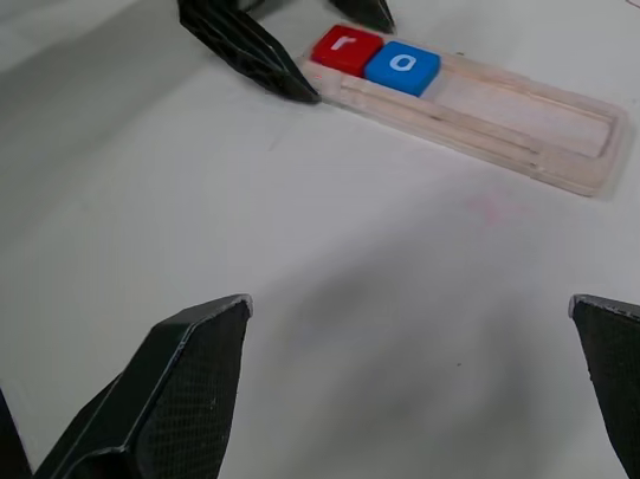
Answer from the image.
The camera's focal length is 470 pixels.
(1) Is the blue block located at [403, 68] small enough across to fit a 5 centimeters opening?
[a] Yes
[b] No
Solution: a
